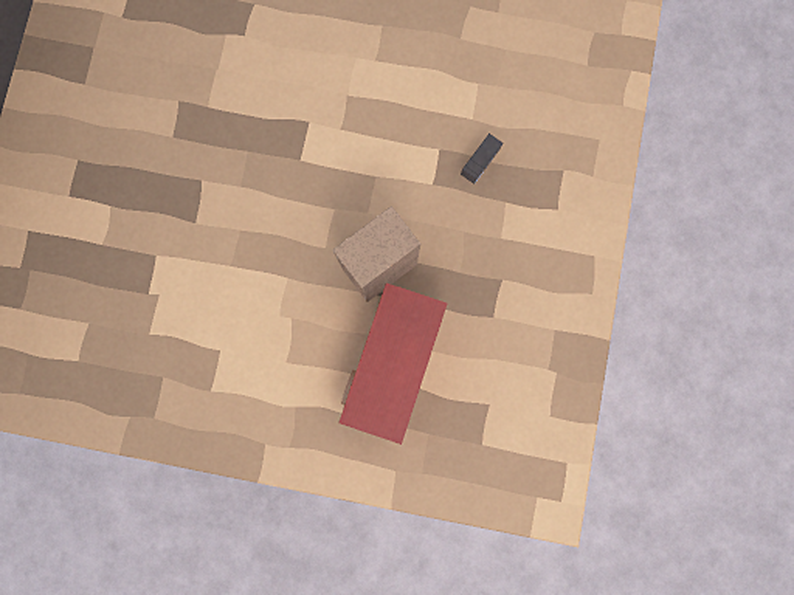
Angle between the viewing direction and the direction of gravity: 7 degrees
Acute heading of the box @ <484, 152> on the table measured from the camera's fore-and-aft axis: 36 degrees
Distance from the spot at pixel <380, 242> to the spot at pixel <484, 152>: 21.5 centimetres
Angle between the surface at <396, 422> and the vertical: 90 degrees
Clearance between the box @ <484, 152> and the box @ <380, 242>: 11.5 centimetres
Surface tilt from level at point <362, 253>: 0 degrees
